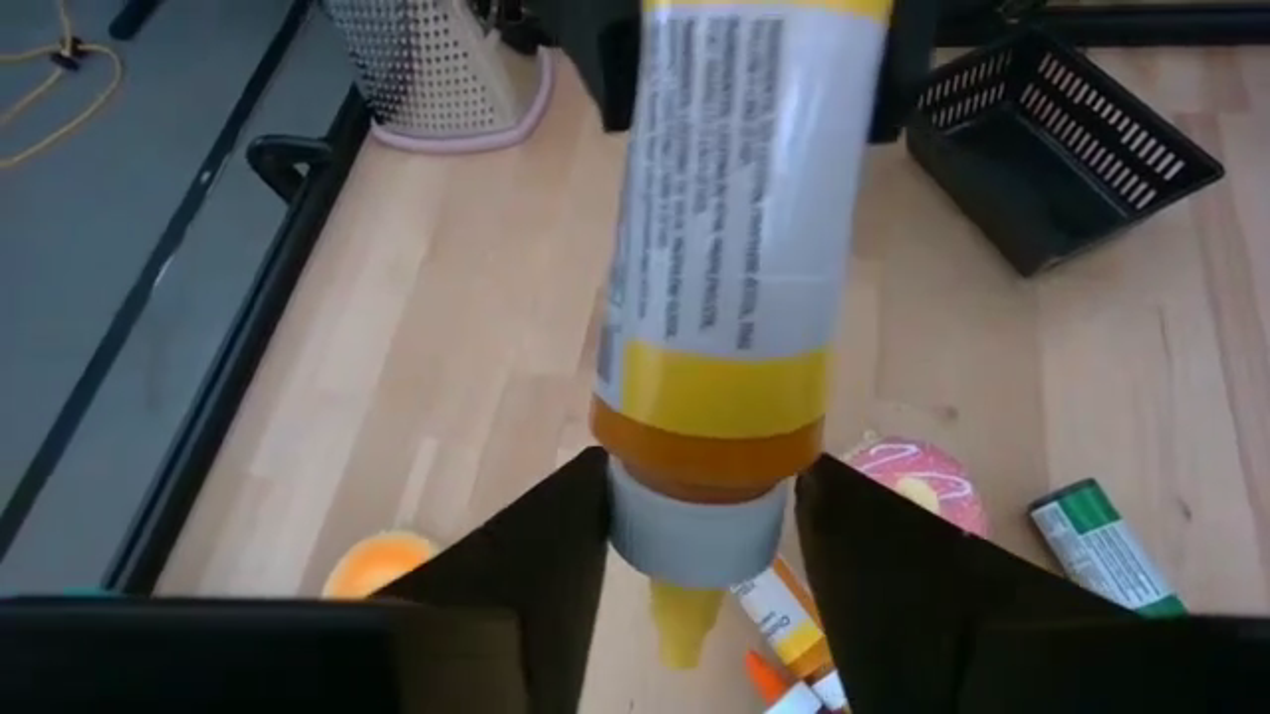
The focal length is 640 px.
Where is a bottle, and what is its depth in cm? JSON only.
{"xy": [735, 258], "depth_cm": 7.9}
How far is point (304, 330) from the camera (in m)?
0.47
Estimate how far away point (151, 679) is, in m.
0.04
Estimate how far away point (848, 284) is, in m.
0.42
